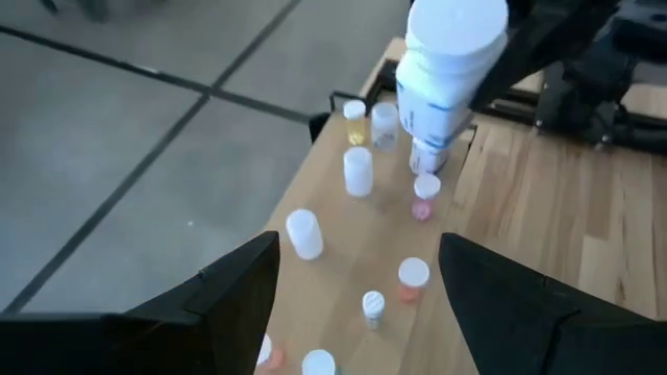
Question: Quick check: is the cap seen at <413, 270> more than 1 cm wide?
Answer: yes

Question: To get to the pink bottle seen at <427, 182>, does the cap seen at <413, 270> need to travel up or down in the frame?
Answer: up

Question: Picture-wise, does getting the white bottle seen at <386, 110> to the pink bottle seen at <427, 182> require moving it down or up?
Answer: down

